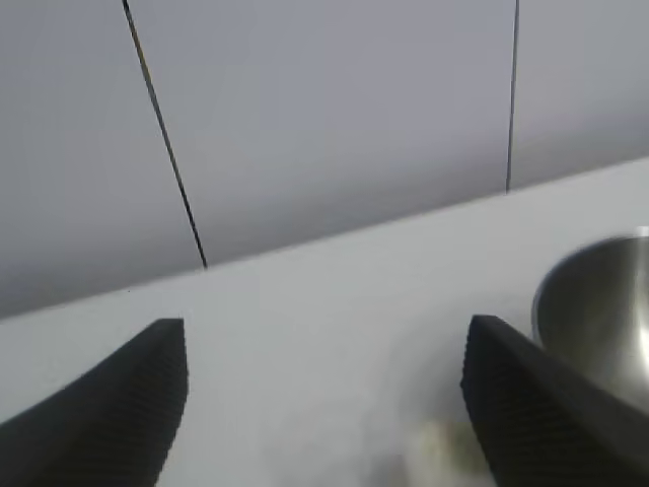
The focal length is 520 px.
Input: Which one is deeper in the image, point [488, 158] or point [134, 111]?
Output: point [488, 158]
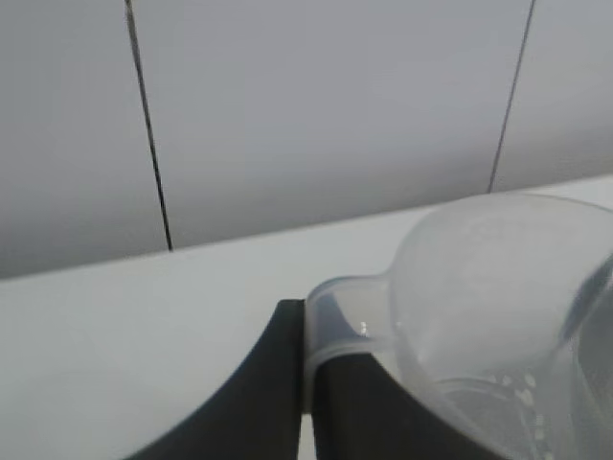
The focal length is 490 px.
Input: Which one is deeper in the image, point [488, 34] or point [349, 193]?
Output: point [349, 193]
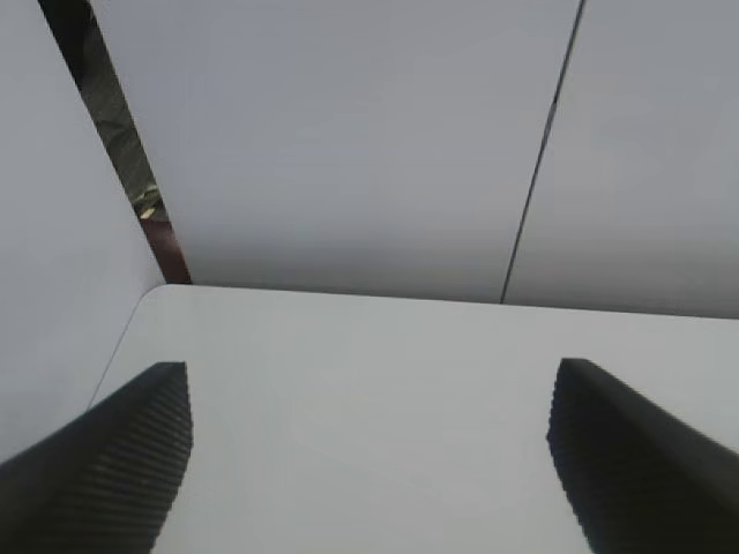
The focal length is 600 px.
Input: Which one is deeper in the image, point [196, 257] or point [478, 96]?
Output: point [196, 257]
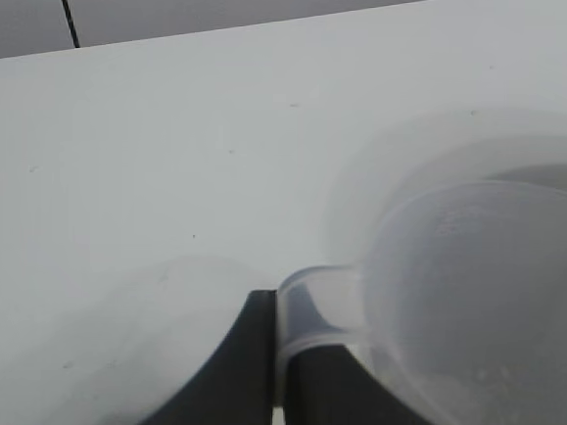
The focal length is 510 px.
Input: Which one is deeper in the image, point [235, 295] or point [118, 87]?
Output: point [118, 87]
